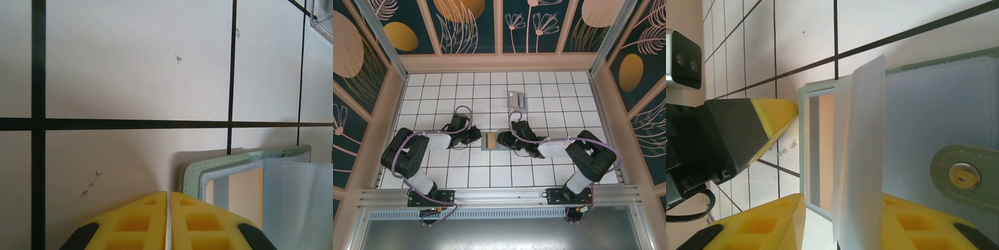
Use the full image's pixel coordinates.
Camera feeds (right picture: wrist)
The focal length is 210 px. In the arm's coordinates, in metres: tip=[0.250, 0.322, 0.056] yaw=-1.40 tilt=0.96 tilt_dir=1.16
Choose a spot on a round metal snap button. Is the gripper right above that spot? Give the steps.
Round metal snap button: at (963, 177)
Where the gripper would land: (887, 186)
Error right in the picture: about 0.044 m
Error up in the picture: about 0.016 m
Picture right, in the arm's axes = (cos(yaw), sin(yaw)) = (cos(-1.40), sin(-1.40)) = (0.170, -0.985)
Picture up, in the arm's axes = (-sin(yaw), cos(yaw)) = (0.985, 0.170)
Move = error right * picture right + error up * picture up = 0.044 * (0.170, -0.985) + 0.016 * (0.985, 0.170) = (0.023, -0.041) m
Target = tip + move = (0.250, 0.322) + (0.023, -0.041) = (0.273, 0.281) m
Length of the move = sqrt(0.023^2 + (-0.041)^2) = 0.047 m
Lined up (within 0.02 m)? 0.047 >= 0.02, so no
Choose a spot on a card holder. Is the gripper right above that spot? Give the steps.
Card holder: at (926, 104)
Where the gripper would land: (887, 186)
Error right in the picture: about 0.024 m
Error up in the picture: about 0.045 m
Picture right, in the arm's axes = (cos(yaw), sin(yaw)) = (cos(-1.40), sin(-1.40)) = (0.170, -0.985)
Picture up, in the arm's axes = (-sin(yaw), cos(yaw)) = (0.985, 0.170)
Move = error right * picture right + error up * picture up = 0.024 * (0.170, -0.985) + 0.045 * (0.985, 0.170) = (0.048, -0.016) m
Target = tip + move = (0.250, 0.322) + (0.048, -0.016) = (0.298, 0.306) m
Length of the move = sqrt(0.048^2 + (-0.016)^2) = 0.051 m
Lined up (within 0.02 m)? 0.051 >= 0.02, so no
